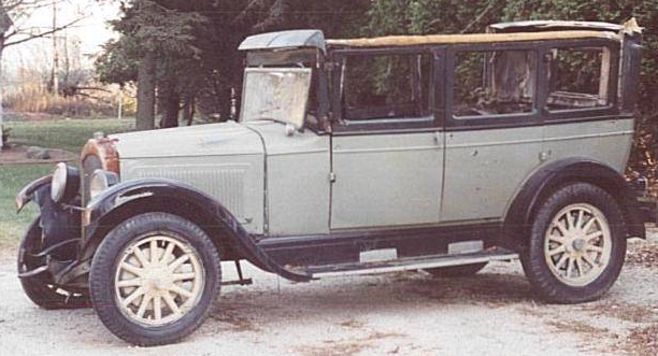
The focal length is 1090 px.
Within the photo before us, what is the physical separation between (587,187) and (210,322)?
2701 millimetres

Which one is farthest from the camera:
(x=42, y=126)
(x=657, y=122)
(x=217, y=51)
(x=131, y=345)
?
(x=42, y=126)

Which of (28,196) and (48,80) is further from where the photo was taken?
(48,80)

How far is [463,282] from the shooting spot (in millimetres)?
8334

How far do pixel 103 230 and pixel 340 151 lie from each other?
155cm

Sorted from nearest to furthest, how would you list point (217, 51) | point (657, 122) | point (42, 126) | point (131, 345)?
point (131, 345)
point (657, 122)
point (217, 51)
point (42, 126)

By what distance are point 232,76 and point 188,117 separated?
4.85 meters

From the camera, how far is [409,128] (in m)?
7.02

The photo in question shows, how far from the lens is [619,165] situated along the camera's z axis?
768 cm

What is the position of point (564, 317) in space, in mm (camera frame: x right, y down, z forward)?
(1531, 907, 7055)

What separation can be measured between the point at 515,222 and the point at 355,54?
5.20 feet

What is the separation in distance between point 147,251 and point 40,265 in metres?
1.28

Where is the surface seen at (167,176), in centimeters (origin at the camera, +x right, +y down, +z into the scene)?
(-99, -1, 663)

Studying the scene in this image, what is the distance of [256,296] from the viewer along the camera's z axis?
785 centimetres

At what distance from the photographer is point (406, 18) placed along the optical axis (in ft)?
48.1

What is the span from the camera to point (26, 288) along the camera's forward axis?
7393mm

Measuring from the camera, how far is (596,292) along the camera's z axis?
7467 millimetres

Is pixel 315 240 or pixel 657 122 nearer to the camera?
pixel 315 240

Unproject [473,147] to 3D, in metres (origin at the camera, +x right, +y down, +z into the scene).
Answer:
(0.95, -0.20, 7.17)

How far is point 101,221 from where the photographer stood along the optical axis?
6.30 m

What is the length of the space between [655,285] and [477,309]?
1601 mm

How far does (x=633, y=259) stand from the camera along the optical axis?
9171 millimetres
